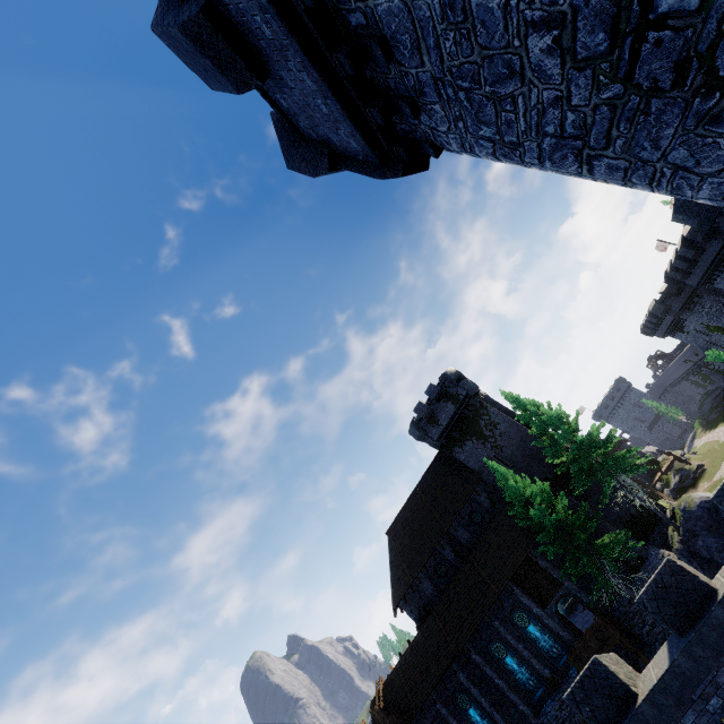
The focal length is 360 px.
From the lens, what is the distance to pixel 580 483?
2511 centimetres

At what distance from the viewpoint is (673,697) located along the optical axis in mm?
7793

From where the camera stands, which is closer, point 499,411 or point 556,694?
point 556,694

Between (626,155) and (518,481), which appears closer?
(626,155)

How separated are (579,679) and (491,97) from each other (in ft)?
41.0

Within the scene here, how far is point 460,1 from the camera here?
152 inches

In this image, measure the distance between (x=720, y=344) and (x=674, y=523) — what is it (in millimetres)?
40736

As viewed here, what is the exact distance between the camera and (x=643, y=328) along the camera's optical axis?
181 ft

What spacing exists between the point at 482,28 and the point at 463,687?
38035 millimetres

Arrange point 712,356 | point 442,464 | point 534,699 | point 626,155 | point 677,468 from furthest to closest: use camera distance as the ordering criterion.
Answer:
point 677,468 > point 442,464 > point 534,699 > point 712,356 > point 626,155

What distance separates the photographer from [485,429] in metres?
34.1

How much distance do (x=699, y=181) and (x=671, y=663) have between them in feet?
32.4

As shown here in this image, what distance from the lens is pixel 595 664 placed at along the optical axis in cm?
874

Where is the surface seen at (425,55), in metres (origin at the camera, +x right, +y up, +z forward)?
(0.85, 4.08, 4.82)

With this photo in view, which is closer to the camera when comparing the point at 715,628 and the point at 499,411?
the point at 715,628

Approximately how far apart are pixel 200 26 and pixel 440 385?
33456mm

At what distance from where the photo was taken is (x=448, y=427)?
116 ft

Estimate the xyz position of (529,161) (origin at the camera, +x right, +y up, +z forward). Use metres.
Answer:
(2.59, 3.10, 5.59)

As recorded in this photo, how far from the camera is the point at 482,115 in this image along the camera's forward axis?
5.27 meters

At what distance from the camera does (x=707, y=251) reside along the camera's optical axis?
1307 inches

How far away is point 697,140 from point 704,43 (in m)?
1.10

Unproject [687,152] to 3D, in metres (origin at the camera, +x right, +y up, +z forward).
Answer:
(3.60, 2.32, 4.00)

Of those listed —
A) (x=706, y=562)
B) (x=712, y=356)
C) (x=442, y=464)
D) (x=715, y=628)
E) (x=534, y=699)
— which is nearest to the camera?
(x=715, y=628)
